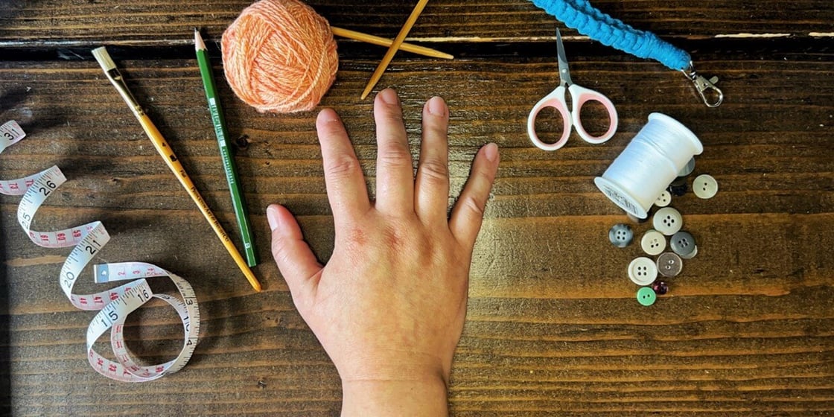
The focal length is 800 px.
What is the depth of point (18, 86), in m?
0.568
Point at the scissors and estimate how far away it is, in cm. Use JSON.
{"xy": [575, 104], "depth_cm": 56.8}
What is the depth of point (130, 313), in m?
0.566
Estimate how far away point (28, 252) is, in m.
0.566
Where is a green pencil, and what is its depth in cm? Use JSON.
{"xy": [224, 148], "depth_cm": 55.9}
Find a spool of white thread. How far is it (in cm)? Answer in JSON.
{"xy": [648, 164], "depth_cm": 54.1}
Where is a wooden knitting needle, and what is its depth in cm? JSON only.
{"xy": [389, 42], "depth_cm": 56.1}
